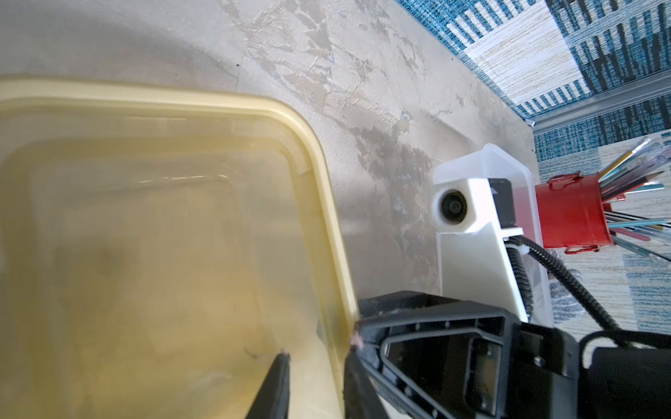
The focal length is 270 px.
### Quick one: pixel (146, 180) nearer the lens than pixel (605, 288)?
yes

### Looking at this photo, what's the depth of pixel (189, 224)? Round it.
14 cm

### Need depth of pixel (147, 187) from the camera. Round it.
13 cm

### Along the viewing direction, how far away is pixel (602, 406)? Round it.
13 cm

### So which is further, pixel (244, 214) or pixel (90, 170)?
pixel (244, 214)

